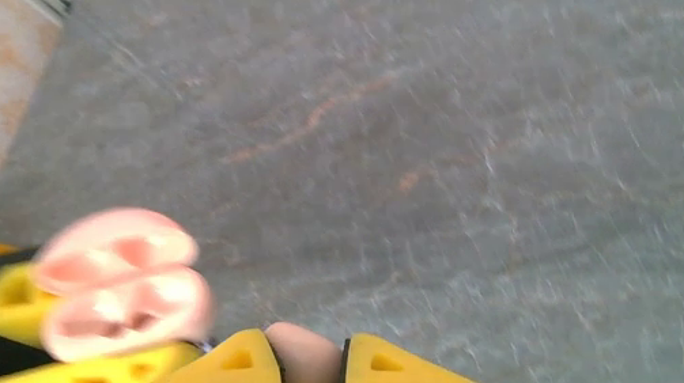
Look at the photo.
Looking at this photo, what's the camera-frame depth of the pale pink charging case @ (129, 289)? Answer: About 16.3 cm from the camera.
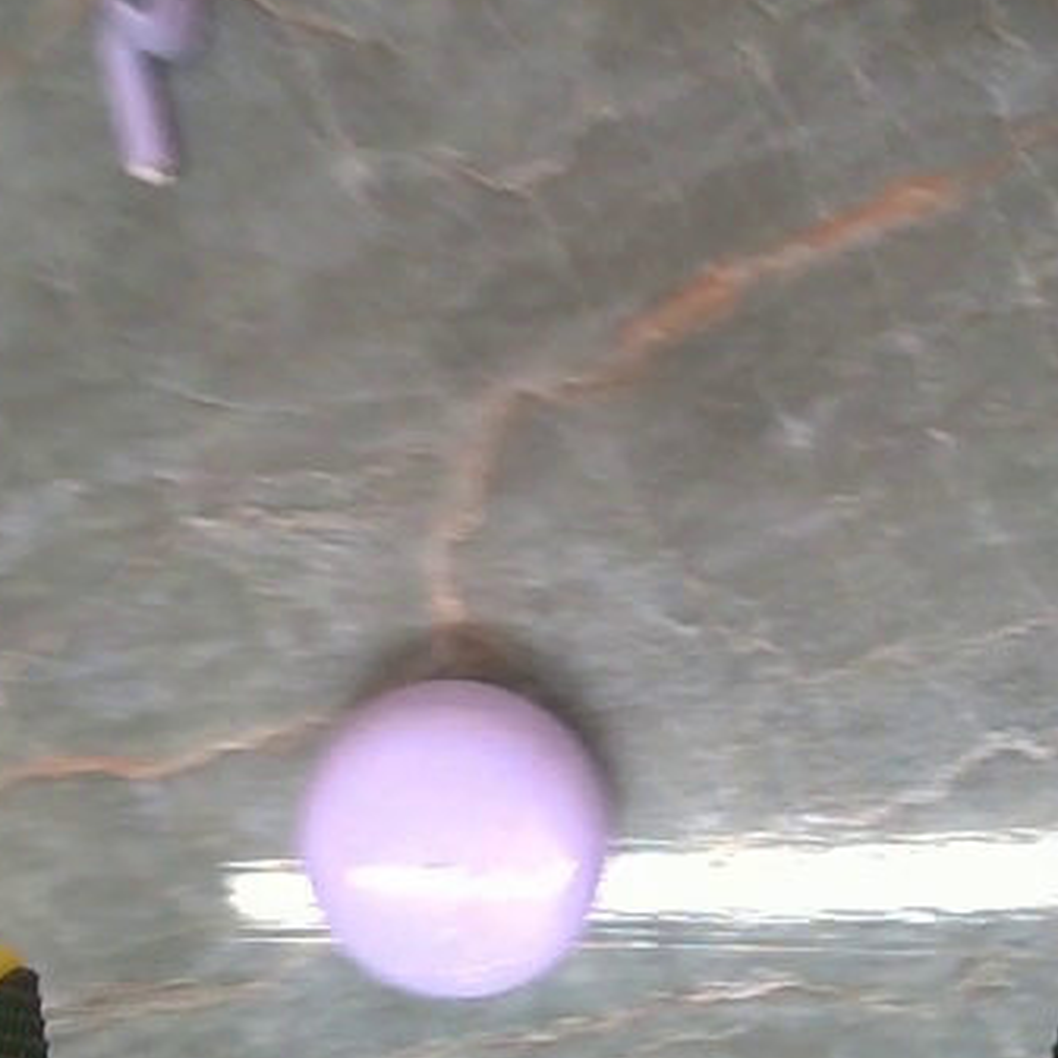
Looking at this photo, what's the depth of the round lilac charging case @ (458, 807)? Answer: About 18.5 cm from the camera.
